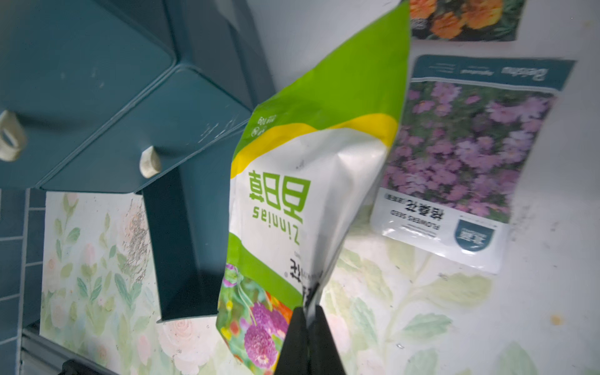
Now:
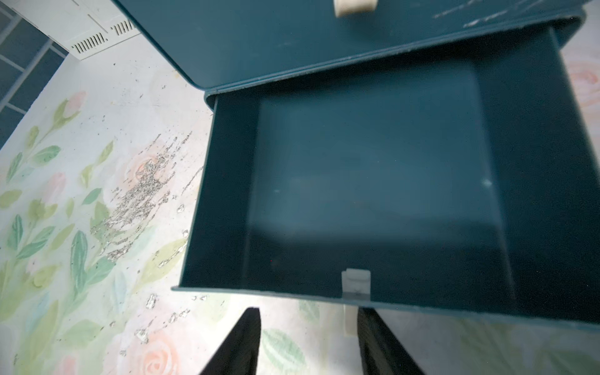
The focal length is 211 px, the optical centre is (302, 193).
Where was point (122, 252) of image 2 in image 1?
[142, 276]
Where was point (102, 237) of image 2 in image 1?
[129, 272]
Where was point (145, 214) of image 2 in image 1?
[145, 251]
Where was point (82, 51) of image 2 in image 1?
hidden
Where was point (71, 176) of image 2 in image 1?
[95, 243]
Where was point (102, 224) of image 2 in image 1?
[125, 265]
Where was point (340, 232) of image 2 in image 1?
hidden
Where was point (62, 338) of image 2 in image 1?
[133, 329]
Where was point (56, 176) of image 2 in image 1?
[86, 246]
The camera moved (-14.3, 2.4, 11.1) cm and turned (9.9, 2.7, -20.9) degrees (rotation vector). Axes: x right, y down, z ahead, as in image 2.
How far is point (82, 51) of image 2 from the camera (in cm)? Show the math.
Match in image 1: hidden, so can't triangulate
Estimated depth ≈ 34.4 cm
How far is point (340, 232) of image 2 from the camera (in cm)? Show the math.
Match in image 1: hidden, so can't triangulate
Estimated depth ≈ 15.2 cm
